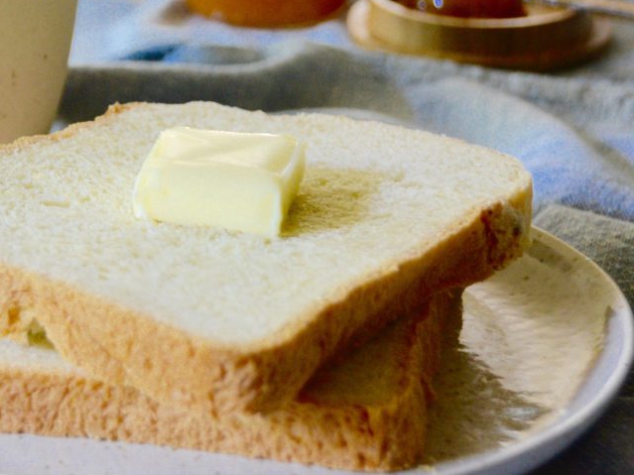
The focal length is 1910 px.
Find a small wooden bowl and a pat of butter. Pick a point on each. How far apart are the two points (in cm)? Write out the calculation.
Small wooden bowl: at (481, 35), depth ≈ 56.9 cm
Pat of butter: at (220, 179), depth ≈ 38.0 cm
Gap across the image ≈ 9.5 cm
Depth gap = 56.9 - 38.0 = 18.9 cm
Straight-line distance = sqrt(gap across the image^2 + depth gap^2) = sqrt(9.5^2 + 18.9^2) = 21.2 cm
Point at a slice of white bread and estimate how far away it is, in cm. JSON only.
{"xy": [192, 275], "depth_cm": 36.7}
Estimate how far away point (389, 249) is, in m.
0.376
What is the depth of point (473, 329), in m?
0.396
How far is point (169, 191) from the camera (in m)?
0.386
